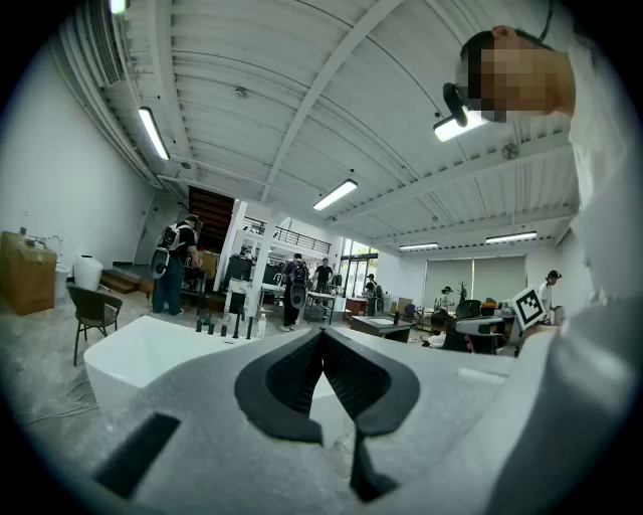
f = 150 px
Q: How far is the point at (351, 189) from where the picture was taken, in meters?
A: 2.137 meters
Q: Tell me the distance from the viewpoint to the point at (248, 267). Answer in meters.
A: 3.408 meters
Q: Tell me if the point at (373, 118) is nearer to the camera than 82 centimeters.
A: No
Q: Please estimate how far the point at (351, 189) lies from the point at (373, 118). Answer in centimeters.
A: 102.1 centimeters
